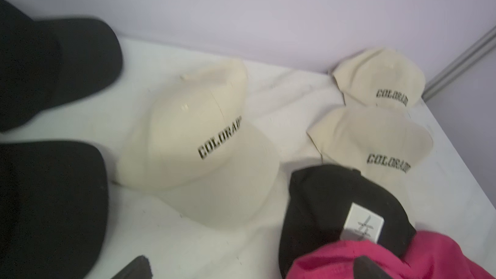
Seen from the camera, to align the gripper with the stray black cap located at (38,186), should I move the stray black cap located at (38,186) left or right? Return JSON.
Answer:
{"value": "right"}
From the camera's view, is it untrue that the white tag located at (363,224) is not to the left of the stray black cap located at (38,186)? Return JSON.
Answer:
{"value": "no"}
